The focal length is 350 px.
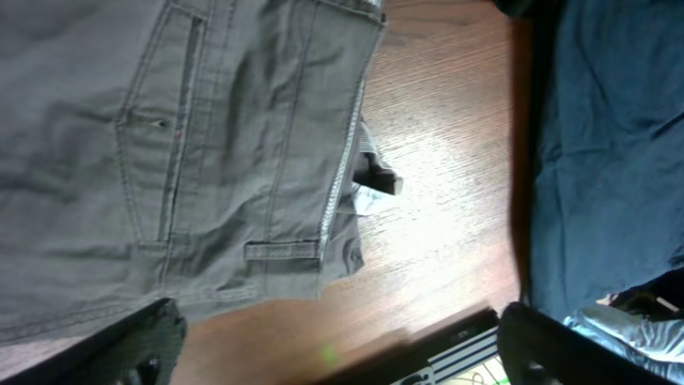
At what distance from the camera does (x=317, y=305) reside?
0.319m

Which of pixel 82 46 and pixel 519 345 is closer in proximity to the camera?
pixel 519 345

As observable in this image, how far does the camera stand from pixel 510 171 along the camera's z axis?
323mm

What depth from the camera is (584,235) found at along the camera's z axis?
35.5 centimetres

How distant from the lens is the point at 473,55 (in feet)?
0.856

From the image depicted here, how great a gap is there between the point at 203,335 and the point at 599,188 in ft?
1.254

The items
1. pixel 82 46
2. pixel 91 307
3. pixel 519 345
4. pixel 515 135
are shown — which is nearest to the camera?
pixel 519 345

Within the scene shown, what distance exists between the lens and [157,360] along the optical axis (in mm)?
83

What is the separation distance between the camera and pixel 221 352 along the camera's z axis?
308 mm

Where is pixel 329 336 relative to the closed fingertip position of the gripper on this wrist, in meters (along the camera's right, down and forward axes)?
(-0.009, 0.108, 0.247)

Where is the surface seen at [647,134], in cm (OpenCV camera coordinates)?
(27.4, -5.1, 30.5)

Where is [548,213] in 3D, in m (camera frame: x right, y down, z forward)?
(0.195, 0.020, 0.321)

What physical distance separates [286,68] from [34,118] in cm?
14.6

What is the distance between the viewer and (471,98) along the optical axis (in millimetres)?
277

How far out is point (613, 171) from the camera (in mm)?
318

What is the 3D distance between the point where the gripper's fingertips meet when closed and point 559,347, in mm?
52

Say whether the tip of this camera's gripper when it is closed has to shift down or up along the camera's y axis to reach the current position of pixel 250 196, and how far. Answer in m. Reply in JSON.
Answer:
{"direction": "up", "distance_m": 0.031}

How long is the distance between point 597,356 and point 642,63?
11.82 inches

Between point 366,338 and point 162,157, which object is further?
point 366,338

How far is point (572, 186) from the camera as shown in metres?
0.311

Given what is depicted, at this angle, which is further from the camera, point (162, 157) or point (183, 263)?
point (183, 263)

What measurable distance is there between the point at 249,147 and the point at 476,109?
0.182 metres

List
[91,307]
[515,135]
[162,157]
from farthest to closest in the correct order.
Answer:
[515,135]
[91,307]
[162,157]

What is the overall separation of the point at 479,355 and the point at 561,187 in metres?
0.218

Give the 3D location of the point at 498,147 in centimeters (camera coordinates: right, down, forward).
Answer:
(14.2, -3.9, 30.7)

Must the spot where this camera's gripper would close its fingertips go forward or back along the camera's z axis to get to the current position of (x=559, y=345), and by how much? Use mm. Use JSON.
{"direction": "back", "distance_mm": 25}

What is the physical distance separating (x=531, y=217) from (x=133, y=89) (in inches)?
13.50
